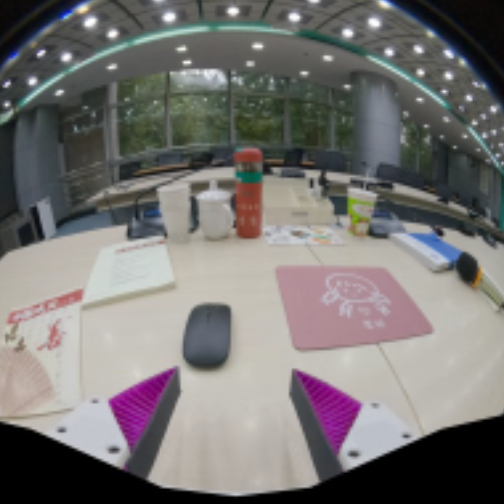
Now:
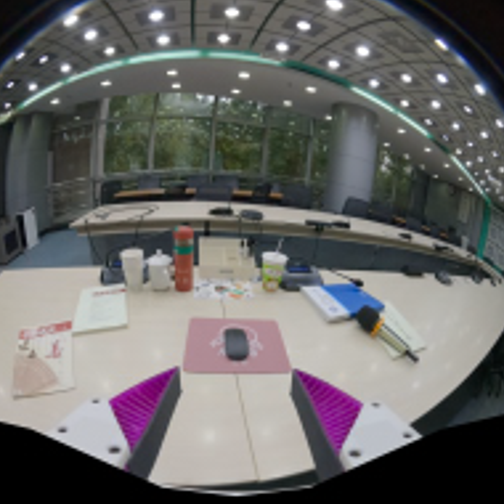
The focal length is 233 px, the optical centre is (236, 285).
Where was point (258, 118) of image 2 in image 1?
[276, 90]
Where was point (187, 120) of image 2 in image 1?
[201, 99]
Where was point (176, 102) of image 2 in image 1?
[188, 80]
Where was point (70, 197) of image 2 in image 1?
[86, 184]
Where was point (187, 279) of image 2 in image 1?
[255, 219]
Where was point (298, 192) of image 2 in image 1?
[329, 158]
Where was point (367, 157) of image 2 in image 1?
[391, 124]
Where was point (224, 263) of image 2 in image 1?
[295, 204]
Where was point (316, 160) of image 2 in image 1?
[340, 129]
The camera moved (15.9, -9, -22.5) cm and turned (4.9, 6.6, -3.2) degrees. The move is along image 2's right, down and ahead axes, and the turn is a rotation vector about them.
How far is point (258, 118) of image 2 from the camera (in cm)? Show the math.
Same point in image 1: (276, 90)
Lens distortion: too large to triangulate
Depth by eye ≈ 447.5 cm
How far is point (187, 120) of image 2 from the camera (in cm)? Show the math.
Same point in image 1: (201, 99)
Lens distortion: too large to triangulate
Depth by eye ≈ 417.8 cm
